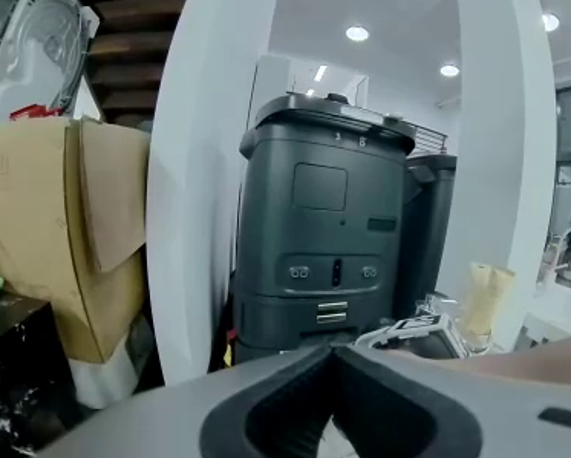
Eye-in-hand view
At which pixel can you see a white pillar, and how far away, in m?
<189, 155>, 0.514 metres

